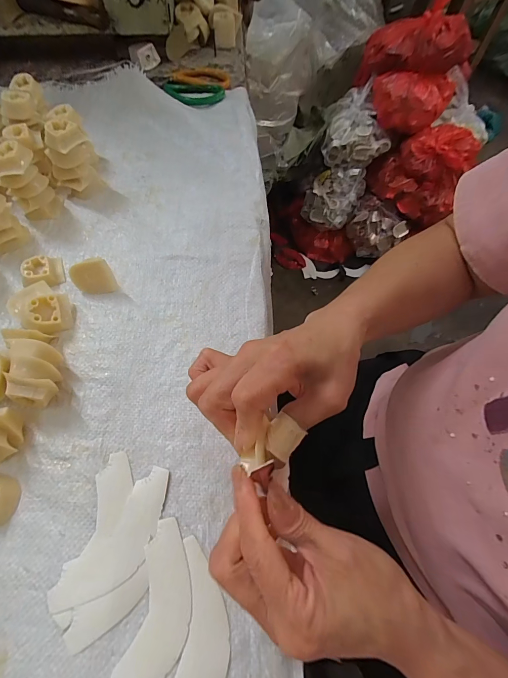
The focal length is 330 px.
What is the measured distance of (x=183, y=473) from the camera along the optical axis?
10.71 inches

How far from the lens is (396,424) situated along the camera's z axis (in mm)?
313

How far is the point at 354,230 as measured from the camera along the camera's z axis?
1.222m

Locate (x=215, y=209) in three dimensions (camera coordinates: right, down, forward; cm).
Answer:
(-5.4, -16.1, 40.3)

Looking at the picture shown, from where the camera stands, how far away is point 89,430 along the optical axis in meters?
0.278

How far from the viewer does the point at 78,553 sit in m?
0.237

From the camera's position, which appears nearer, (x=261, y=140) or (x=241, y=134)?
(x=241, y=134)

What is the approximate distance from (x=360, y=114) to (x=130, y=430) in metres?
1.241

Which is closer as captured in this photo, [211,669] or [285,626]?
[285,626]

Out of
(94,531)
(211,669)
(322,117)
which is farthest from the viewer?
(322,117)

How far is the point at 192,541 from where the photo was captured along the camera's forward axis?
24.9 centimetres

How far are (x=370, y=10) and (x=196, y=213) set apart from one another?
4.304 feet

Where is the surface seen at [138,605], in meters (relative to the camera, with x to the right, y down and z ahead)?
(-0.087, 0.193, 0.230)

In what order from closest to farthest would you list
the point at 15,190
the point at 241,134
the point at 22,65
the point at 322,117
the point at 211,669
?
the point at 211,669, the point at 15,190, the point at 241,134, the point at 22,65, the point at 322,117

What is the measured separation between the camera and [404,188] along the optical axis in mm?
1106

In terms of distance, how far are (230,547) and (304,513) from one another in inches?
1.77

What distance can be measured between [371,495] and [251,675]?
0.188 meters

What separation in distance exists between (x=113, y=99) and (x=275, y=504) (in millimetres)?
592

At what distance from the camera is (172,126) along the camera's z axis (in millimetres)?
468

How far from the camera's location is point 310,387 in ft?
0.686

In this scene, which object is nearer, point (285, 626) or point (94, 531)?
point (285, 626)

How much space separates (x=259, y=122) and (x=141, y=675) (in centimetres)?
117.6

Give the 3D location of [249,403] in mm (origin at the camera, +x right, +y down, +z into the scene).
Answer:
(-5, 35, 177)
